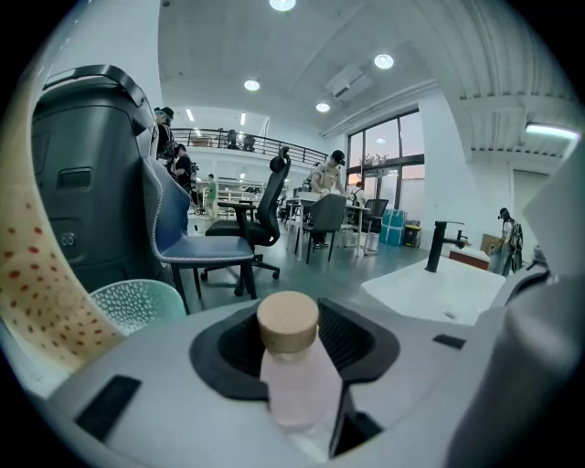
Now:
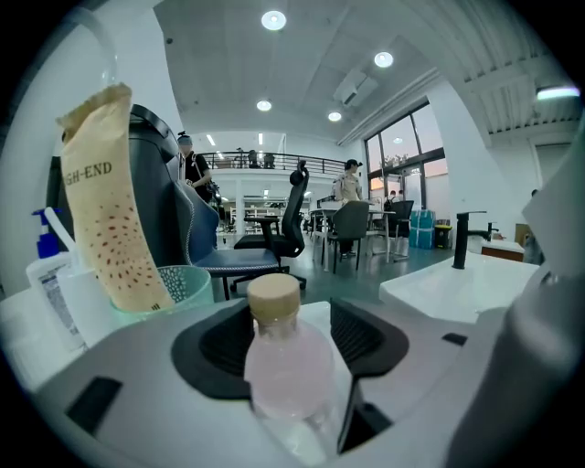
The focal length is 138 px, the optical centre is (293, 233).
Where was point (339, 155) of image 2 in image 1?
[321, 147]
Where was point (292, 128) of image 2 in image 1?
[278, 113]
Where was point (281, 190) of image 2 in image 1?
[259, 175]
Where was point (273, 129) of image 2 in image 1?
[258, 111]
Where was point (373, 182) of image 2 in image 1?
[351, 177]
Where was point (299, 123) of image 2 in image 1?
[285, 109]
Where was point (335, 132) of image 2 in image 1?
[320, 123]
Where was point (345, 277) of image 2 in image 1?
[318, 268]
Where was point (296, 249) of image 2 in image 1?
[271, 238]
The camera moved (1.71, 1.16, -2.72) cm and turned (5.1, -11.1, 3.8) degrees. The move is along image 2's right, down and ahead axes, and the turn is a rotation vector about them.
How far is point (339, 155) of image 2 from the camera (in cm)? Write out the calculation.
In image 1: (321, 147)
Lens distortion: too large to triangulate
Estimated depth ~ 561.1 cm
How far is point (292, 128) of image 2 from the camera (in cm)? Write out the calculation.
In image 1: (278, 113)
Lens distortion: too large to triangulate
Estimated depth ~ 466.0 cm
